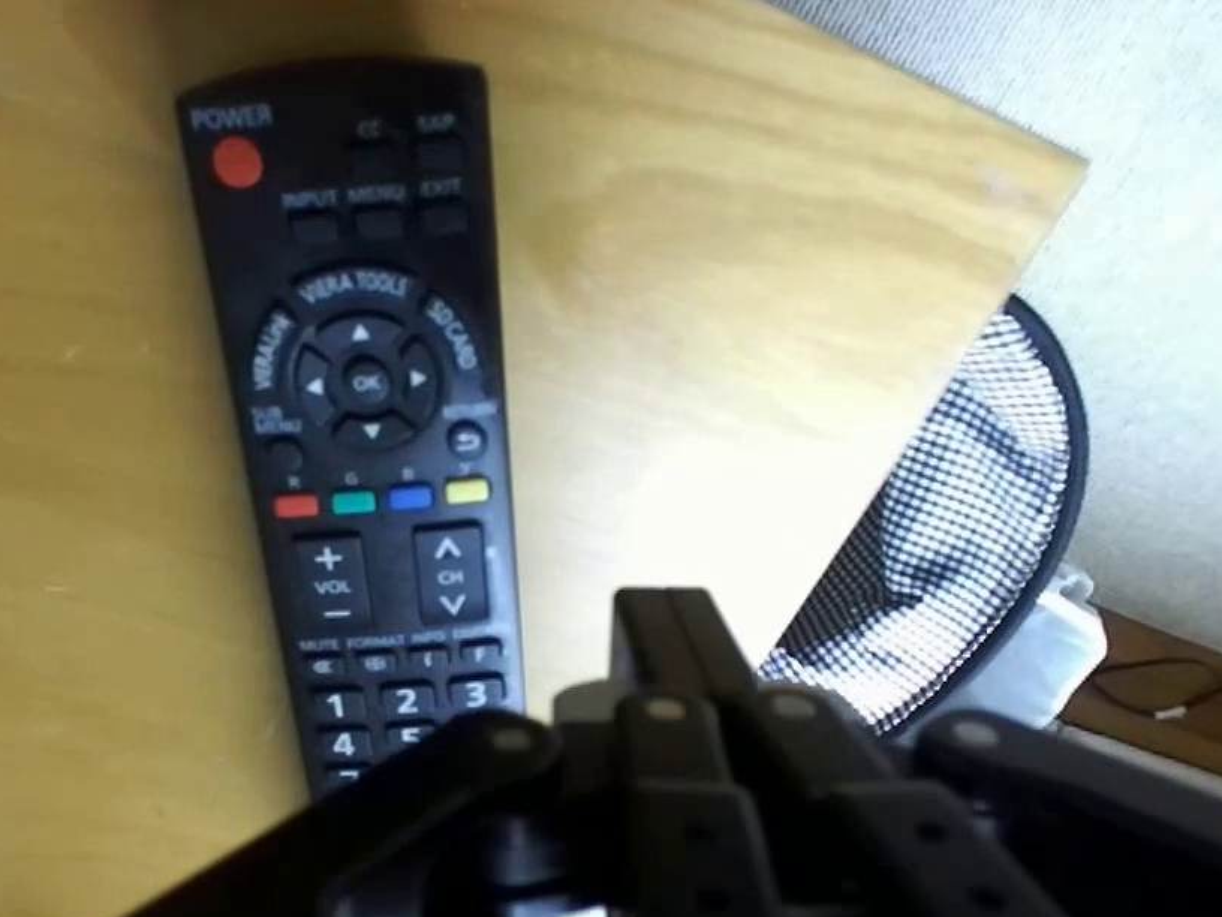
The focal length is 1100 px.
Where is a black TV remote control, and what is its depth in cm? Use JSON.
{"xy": [336, 144], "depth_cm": 17.7}
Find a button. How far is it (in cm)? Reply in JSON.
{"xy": [450, 549], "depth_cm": 21.1}
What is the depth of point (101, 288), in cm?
20.6
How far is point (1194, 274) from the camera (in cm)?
98.0
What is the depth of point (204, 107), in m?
0.175
